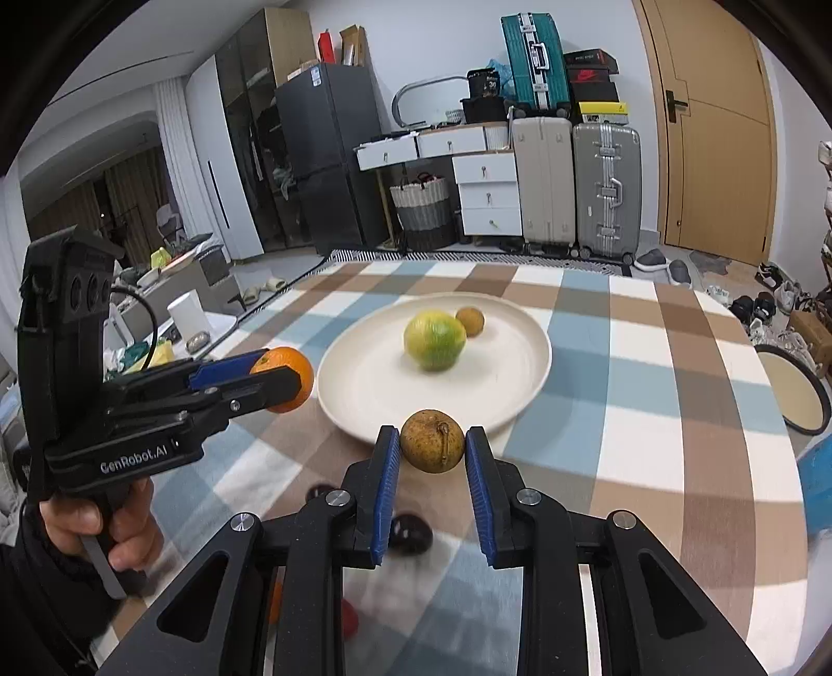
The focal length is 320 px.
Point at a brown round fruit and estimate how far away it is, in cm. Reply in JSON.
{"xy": [433, 442], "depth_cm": 11.6}
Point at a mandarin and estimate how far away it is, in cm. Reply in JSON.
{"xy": [290, 360], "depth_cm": 16.7}
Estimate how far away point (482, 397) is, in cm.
24.4
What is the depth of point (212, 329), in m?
0.70
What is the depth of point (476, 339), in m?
0.30
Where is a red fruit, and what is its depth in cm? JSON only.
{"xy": [350, 619], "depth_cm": 12.4}
